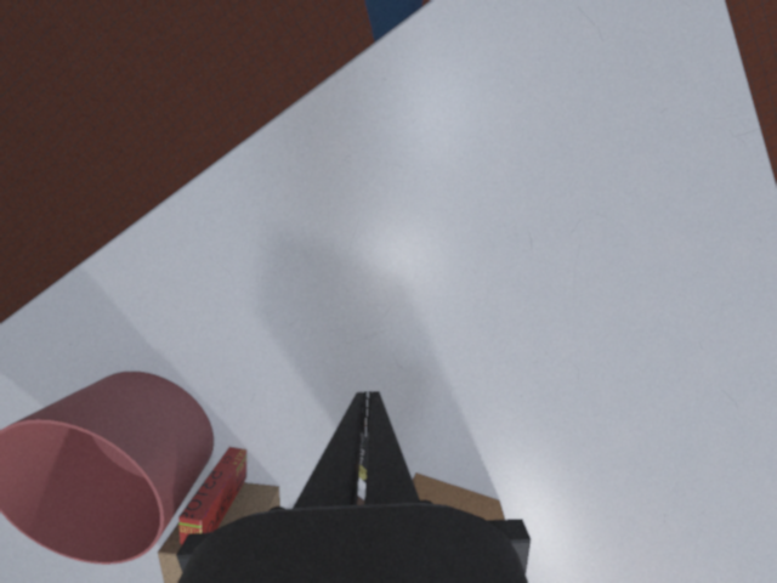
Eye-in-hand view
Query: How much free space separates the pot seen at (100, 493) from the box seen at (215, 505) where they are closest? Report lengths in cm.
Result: 0.9
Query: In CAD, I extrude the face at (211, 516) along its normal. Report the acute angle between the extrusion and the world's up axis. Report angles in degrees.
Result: 89
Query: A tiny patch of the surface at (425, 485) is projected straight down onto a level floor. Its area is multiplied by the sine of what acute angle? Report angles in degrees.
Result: 0
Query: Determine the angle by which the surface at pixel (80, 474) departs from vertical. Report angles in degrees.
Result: 5
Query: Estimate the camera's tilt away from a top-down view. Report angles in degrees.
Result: 17
